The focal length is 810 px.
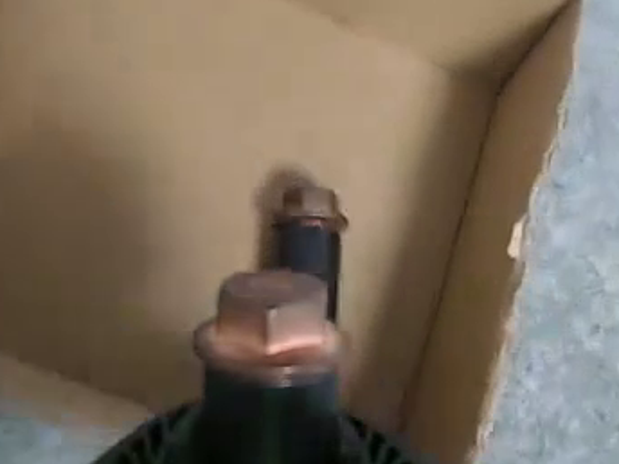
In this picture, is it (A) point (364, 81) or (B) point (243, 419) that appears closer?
(B) point (243, 419)

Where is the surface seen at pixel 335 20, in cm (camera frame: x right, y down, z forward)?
(0.8, -6.5, 25.4)

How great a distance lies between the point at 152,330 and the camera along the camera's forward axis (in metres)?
0.21

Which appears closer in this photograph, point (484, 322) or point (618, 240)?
point (484, 322)

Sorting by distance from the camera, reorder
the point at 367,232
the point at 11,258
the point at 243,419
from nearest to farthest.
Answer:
the point at 243,419
the point at 11,258
the point at 367,232

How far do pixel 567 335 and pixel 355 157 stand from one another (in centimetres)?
8.0

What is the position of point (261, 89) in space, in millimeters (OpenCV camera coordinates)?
(-14, -42, 241)

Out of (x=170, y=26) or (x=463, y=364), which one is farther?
(x=170, y=26)

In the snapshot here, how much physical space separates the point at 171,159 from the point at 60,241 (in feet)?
0.13

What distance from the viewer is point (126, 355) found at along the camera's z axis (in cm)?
20.4

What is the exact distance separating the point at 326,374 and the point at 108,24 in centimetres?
16.8

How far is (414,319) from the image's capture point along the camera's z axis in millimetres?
223

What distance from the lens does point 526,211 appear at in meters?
0.19

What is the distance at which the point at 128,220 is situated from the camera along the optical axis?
21.8cm

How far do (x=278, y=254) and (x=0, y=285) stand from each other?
70 mm

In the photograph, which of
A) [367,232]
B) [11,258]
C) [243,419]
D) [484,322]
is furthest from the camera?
[367,232]

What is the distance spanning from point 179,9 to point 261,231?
7.4 cm

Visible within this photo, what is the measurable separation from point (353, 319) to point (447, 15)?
3.63 inches

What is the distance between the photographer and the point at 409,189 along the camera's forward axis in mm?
239

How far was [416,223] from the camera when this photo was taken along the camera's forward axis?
0.772 ft

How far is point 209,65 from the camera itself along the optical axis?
241 millimetres

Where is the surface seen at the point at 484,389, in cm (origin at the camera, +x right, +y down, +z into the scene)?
(3.7, 3.3, 17.1)

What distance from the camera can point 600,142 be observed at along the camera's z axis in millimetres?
260
